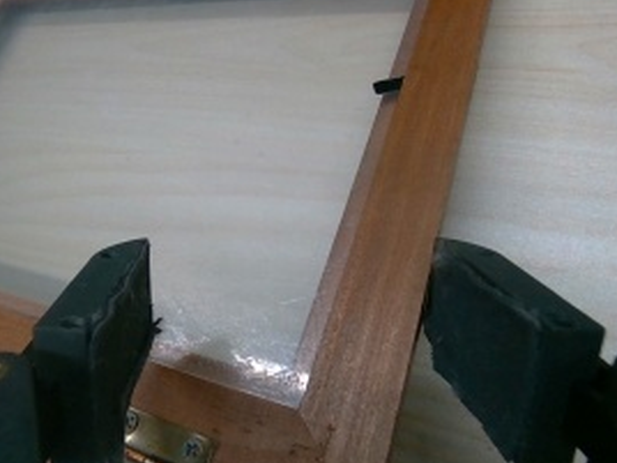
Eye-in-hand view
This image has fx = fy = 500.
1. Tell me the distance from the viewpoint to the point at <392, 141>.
130 millimetres
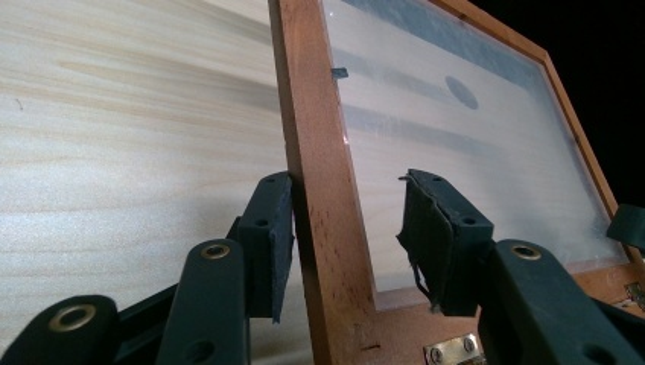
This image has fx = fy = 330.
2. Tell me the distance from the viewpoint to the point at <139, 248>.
115 millimetres
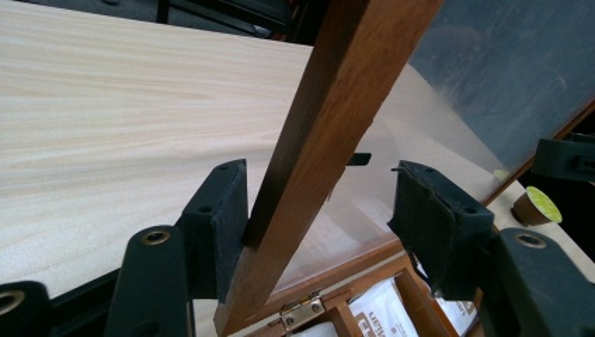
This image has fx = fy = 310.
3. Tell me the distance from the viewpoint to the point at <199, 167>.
238 millimetres
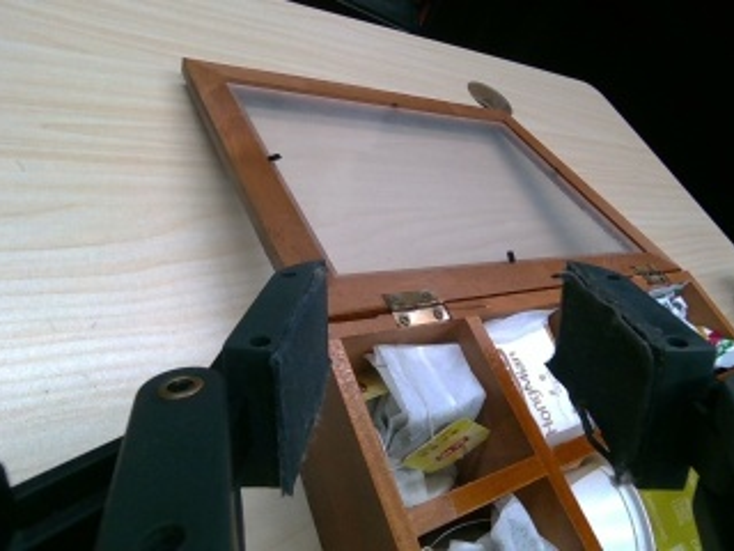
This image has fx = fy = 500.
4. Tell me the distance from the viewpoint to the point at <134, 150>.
246 millimetres
